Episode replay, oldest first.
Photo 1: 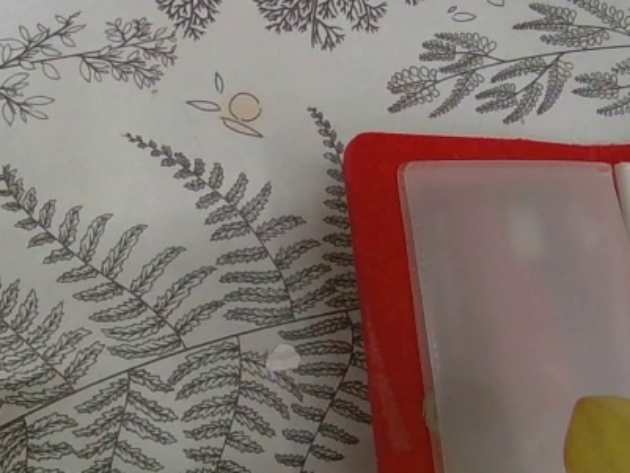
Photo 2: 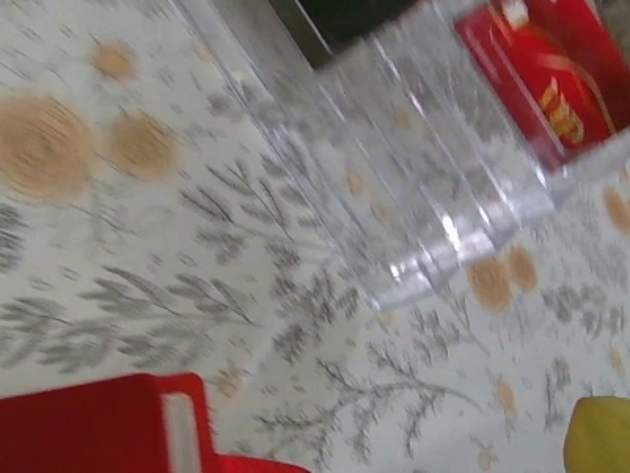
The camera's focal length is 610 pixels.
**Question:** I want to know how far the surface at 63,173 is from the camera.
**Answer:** 21.0 cm.

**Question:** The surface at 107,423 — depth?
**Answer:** 18.3 cm.

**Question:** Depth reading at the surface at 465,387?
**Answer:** 32.2 cm.

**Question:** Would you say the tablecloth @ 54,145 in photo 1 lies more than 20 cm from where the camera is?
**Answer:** Nope.

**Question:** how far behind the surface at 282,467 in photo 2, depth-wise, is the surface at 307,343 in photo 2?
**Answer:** 5.7 cm.

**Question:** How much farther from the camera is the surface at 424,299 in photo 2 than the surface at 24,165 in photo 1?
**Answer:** 19.4 cm.

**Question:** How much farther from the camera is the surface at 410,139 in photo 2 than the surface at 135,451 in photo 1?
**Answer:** 18.5 cm.

